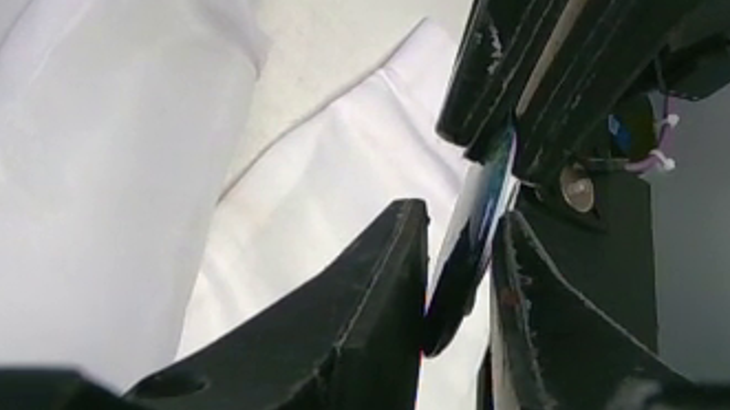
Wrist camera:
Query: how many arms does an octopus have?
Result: eight arms
Query: Say how far the tool tip is from the point at (481, 186). Measure in m.
Result: Approx. 0.017 meters
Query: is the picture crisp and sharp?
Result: no, it's rather soft and a bit blurry, like a low-res camera frame.
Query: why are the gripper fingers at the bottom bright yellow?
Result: they aren't yellow, the gripper fingers at the bottom are black.
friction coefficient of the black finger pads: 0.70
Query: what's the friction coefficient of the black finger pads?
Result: it's 0.70
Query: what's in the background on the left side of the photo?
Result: there's white, fabric-like material over a pale cream surface.
